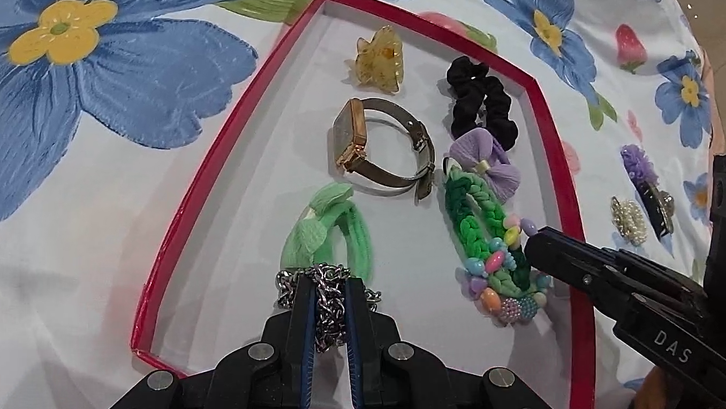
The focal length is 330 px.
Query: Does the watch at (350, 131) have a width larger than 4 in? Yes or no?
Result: No.
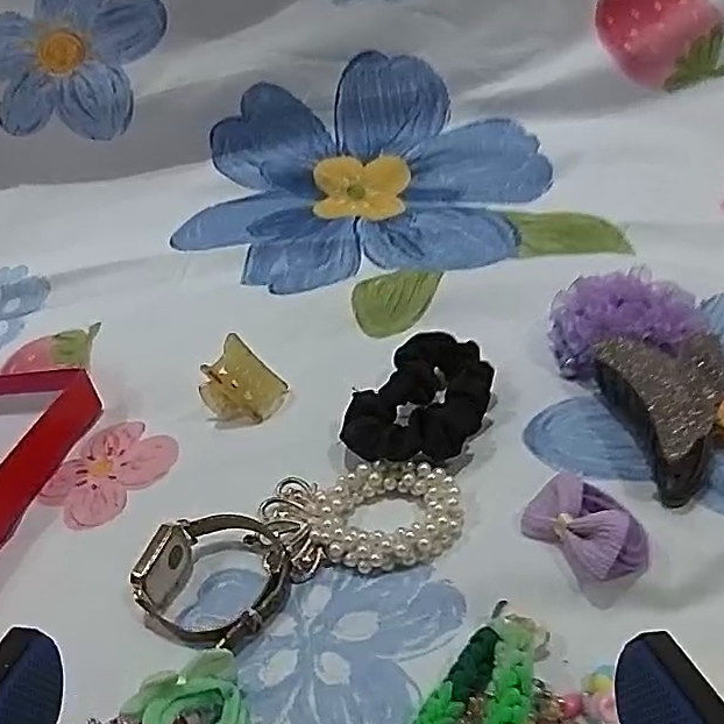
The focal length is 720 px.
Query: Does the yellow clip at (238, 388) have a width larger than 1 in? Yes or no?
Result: Yes.
